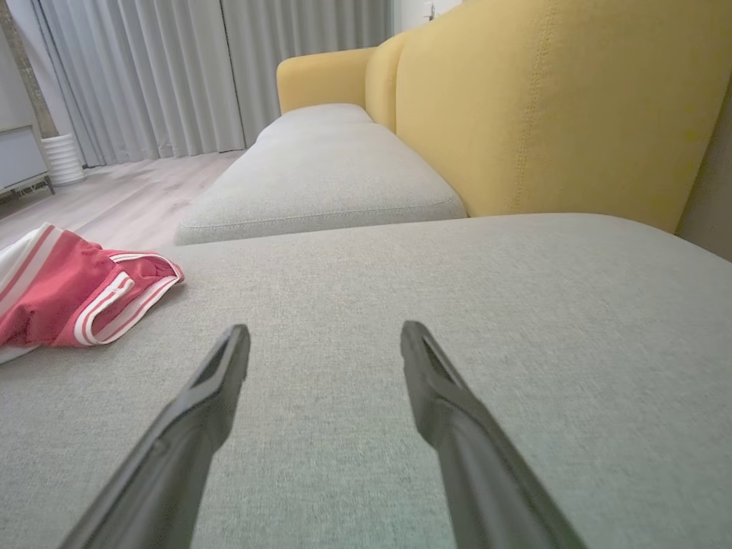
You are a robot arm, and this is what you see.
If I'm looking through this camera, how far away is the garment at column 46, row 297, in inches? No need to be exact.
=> 10in
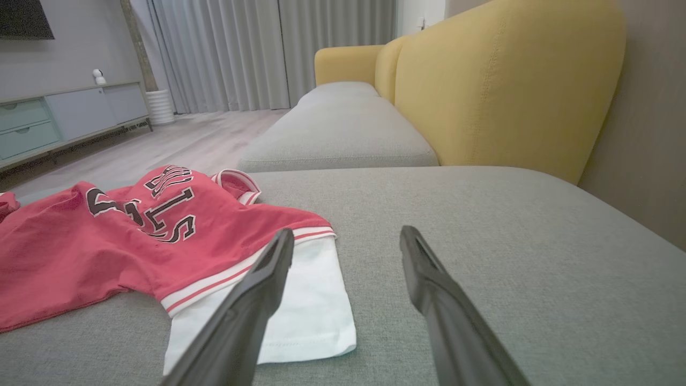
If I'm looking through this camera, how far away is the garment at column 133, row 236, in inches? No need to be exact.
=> 10in
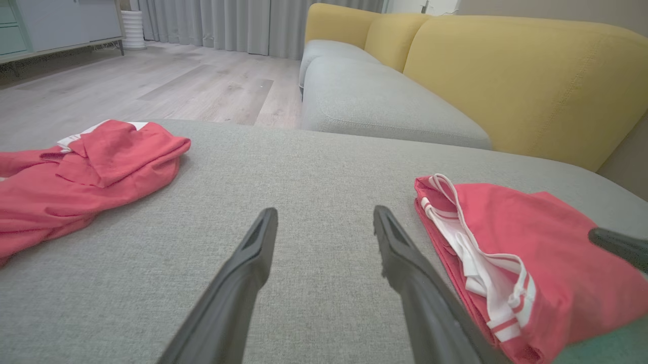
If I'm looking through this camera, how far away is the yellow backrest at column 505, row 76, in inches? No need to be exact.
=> 30in
